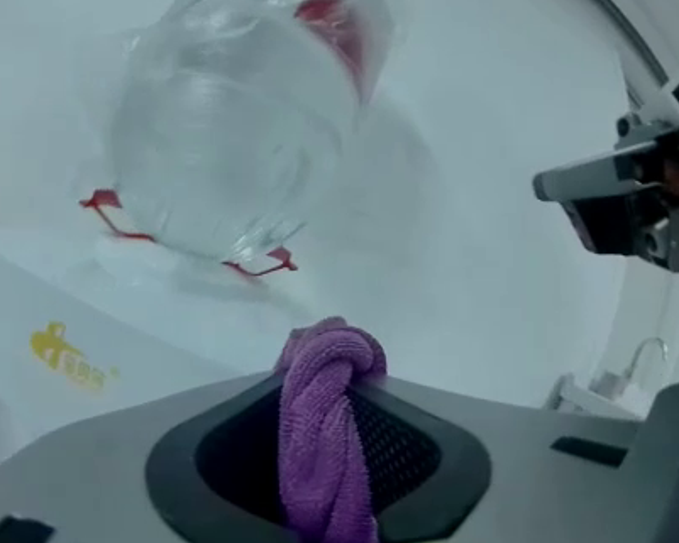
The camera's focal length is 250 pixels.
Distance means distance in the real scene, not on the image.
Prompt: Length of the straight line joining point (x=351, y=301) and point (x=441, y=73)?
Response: 0.579 m.

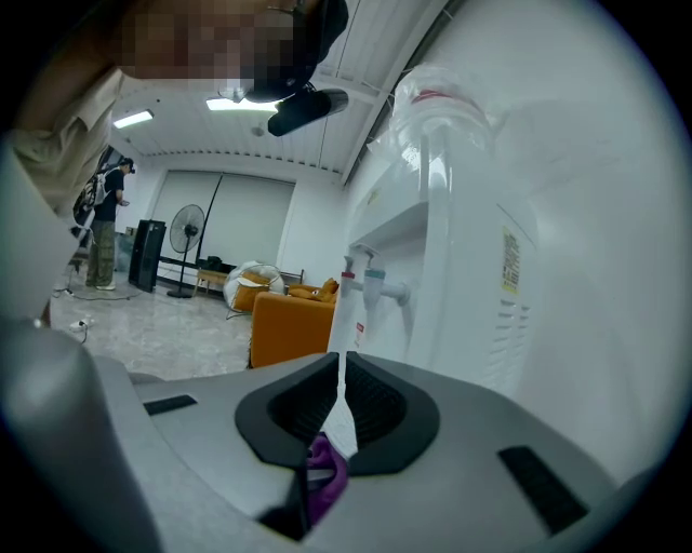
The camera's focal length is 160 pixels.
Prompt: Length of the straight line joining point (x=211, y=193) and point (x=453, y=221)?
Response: 4.347 m.

